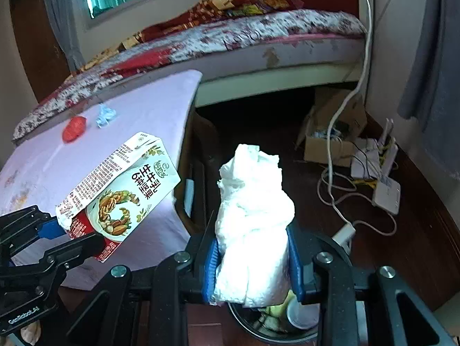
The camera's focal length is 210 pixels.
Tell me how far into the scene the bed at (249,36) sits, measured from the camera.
About 676 mm.

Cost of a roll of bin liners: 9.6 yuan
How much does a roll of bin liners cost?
A roll of bin liners costs 9.6 yuan.

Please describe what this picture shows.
Black gripper arms hold a crumpled white wad over a trash bin and a printed food package at the left, in a bedroom with a bed, a cloth-covered surface, and white devices with cables on a dark floor.

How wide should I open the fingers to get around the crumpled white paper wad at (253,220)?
Somewhere near 33 mm.

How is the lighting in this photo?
The room is rather dim, with the floor under the bed in deep shadow.

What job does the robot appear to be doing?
It seems to be clearing up rubbish and putting it in a trash bin.

